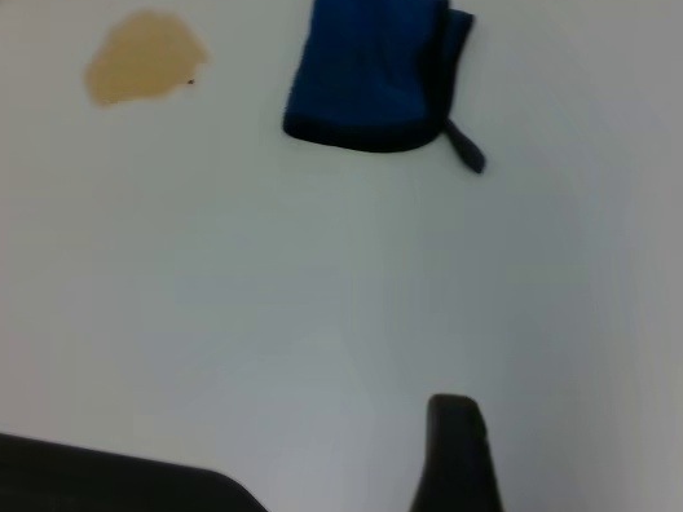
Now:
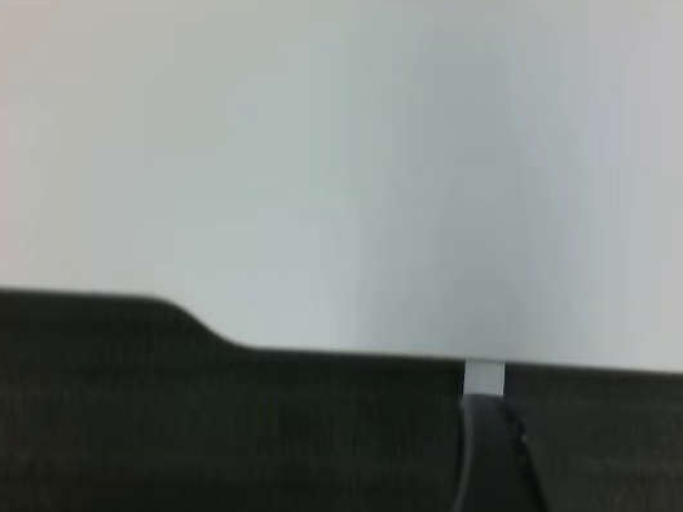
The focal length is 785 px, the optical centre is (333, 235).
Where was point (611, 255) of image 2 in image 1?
[681, 477]
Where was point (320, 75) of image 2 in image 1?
[393, 262]
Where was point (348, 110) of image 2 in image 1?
[419, 299]
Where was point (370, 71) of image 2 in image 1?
[443, 263]
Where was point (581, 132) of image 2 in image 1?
[653, 344]
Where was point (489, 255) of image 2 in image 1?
[554, 463]
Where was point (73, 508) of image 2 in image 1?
out of view
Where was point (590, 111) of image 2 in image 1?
[663, 323]
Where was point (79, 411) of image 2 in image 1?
out of view
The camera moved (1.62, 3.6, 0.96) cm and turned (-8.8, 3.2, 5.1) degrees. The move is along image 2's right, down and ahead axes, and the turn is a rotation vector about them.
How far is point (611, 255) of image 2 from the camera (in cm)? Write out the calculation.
Match in image 1: (681, 477)
Lens distortion: small
Corrected for the turn = (681, 477) rotated by (8.8, -3.2, -5.1) degrees = (634, 318)
Disparity in y = 318 - 255 = 63 px
Pixels from centre = 318 - 235 = 83 px
Depth = (focal length * move down - pixels from centre * move ahead) / disparity = (785 * 3.6 - 83 * 0.96) / 63 = (2826 - 79.68) / 63 = 2746.32 / 63 = 43.6 cm
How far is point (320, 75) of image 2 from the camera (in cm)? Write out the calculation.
Match in image 1: (393, 262)
Lens distortion: small
Corrected for the turn = (393, 262) rotated by (8.8, -3.2, -5.1) degrees = (346, 138)
Disparity in y = 138 - 75 = 63 px
Pixels from centre = 138 - 235 = -97 px
Depth = (focal length * move down - pixels from centre * move ahead) / disparity = (785 * 3.6 - (-97) * 0.96) / 63 = (2826 - (-93.12)) / 63 = 2919.12 / 63 = 46.3 cm
